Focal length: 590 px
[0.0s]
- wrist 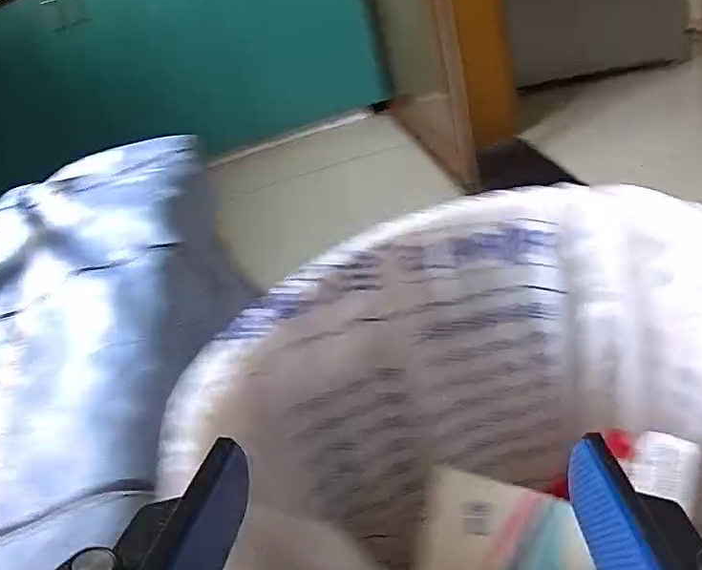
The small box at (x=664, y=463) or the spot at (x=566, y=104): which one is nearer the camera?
the small box at (x=664, y=463)
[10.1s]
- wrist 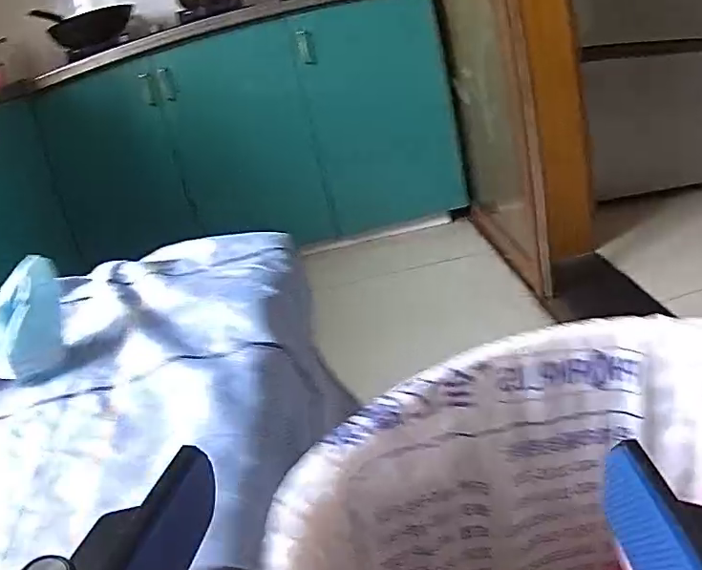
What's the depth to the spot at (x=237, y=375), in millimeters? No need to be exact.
312 mm
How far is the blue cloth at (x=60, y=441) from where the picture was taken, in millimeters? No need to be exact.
291 mm
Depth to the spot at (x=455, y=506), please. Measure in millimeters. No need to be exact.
293 mm
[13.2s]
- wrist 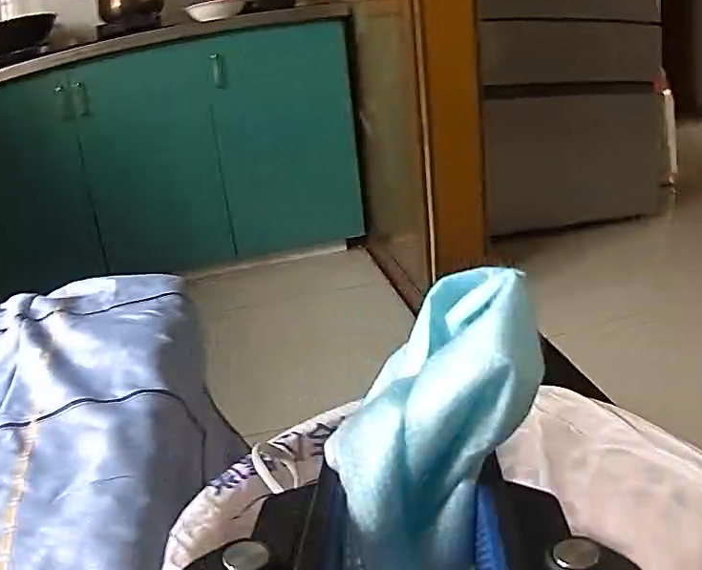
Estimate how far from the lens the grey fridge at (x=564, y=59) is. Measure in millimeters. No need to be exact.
1675 mm
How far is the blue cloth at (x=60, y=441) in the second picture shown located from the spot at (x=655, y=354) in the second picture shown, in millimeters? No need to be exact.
331 mm
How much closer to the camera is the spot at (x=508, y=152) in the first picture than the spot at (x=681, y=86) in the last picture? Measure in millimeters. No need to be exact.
2709 mm
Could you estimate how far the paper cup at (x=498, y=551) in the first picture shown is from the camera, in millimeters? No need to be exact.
255 mm
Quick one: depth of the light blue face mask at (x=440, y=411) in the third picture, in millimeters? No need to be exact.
103 mm
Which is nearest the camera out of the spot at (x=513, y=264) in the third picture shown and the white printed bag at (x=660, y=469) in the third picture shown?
the white printed bag at (x=660, y=469) in the third picture shown
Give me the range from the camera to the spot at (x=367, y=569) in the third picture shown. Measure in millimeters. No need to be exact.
97 mm
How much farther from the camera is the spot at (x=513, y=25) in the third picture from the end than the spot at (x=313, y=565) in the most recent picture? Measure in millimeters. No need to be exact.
1485 mm
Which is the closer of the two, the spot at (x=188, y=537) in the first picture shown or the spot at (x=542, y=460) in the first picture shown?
the spot at (x=188, y=537) in the first picture shown
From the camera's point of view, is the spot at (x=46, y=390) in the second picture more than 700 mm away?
no
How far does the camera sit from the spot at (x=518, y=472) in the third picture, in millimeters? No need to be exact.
348 mm
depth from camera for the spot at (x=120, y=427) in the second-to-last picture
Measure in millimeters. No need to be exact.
294 mm
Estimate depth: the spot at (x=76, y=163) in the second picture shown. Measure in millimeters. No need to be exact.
1699 mm
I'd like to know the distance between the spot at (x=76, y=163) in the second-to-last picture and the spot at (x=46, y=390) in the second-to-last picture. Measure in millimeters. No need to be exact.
1575 mm
